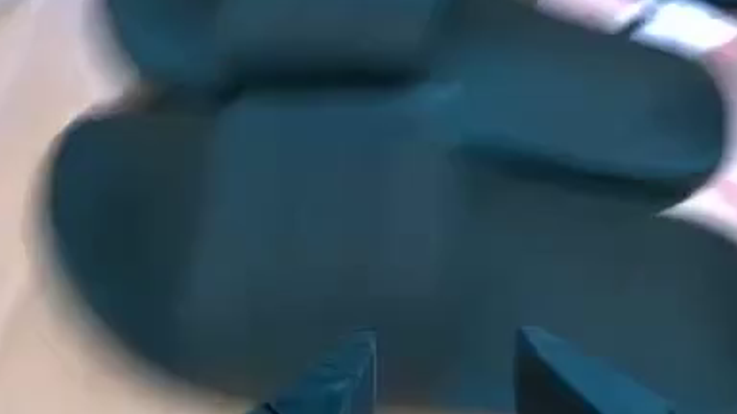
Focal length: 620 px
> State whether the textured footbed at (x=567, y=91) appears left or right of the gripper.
With the gripper as reference, the textured footbed at (x=567, y=91) sits to the right.
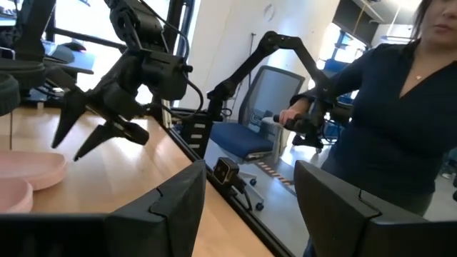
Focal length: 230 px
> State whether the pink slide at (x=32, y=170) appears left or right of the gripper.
With the gripper as reference, the pink slide at (x=32, y=170) sits to the left.
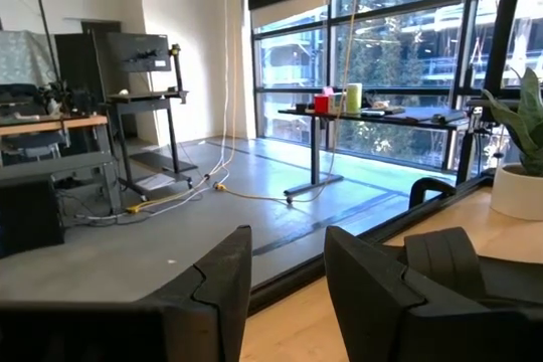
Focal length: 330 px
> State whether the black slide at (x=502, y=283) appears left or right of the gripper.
With the gripper as reference, the black slide at (x=502, y=283) sits to the right.
